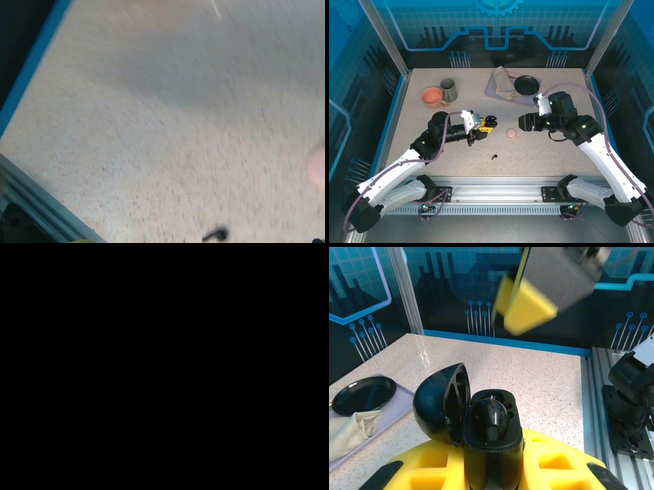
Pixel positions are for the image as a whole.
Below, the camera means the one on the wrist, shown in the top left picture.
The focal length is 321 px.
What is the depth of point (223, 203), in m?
0.395
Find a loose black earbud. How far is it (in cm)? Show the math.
Position in the image: (216, 236)
Opposite edges: (205, 234), (228, 233)
Size in the image = sqrt((228 - 205)**2 + (234 - 233)**2) = 23 px
Physical size ~ 2.8 cm
Depth = focal length * physical size / size in the image = 321 * 2.8 / 23 = 39.1 cm
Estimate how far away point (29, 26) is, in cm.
72.1
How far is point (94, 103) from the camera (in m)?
0.564
